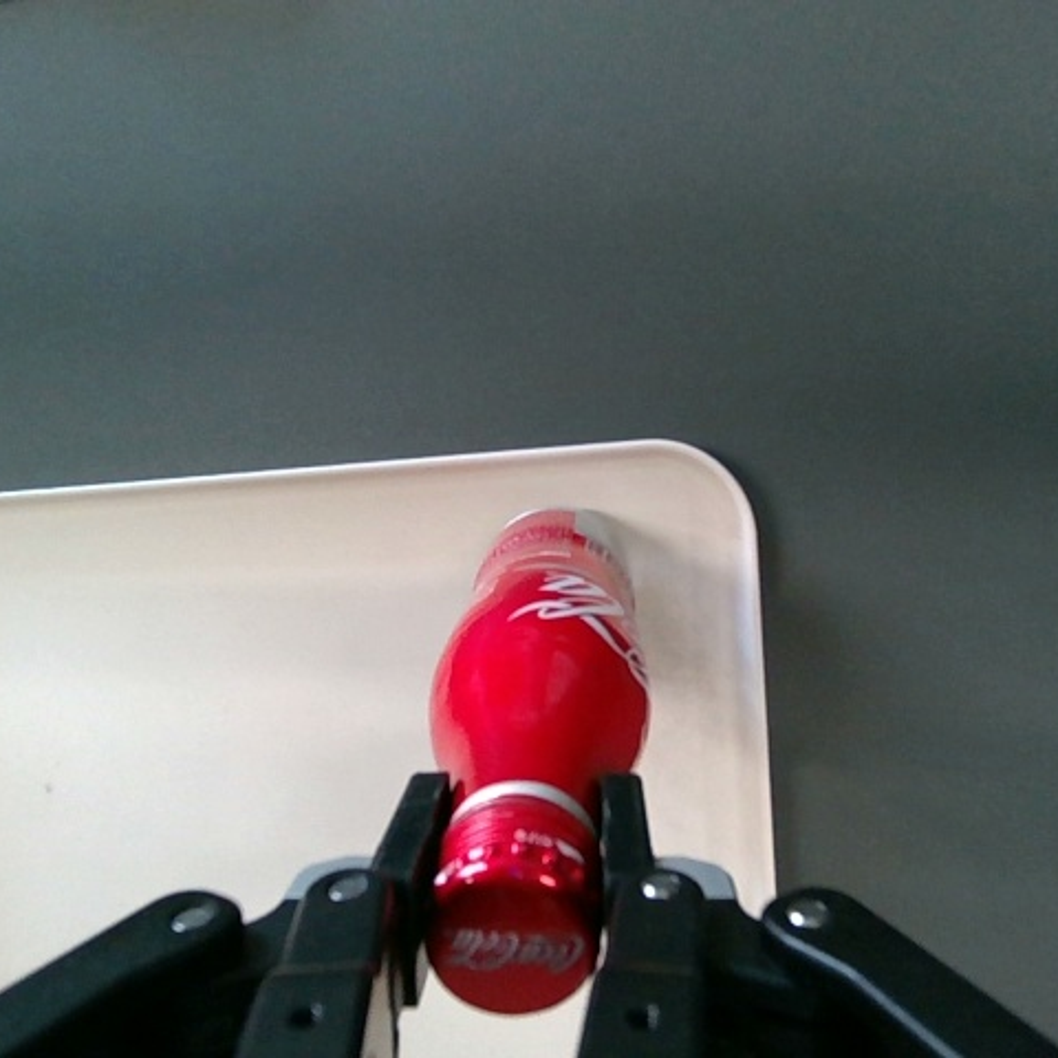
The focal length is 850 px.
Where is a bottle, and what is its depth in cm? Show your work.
Position in the image: (541, 710)
Opposite edges: (436, 760), (633, 762)
Span in pixels = √((633 - 436)² + (762 - 760)²) = 197 px
Physical span ≈ 3.7 cm
Depth = focal length × physical span / span in pixels = 850 × 3.7 / 197 = 16.0 cm
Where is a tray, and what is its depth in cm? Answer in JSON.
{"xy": [157, 684], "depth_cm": 34.6}
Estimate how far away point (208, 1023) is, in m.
0.078
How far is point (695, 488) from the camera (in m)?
0.298
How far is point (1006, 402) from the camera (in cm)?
27.6
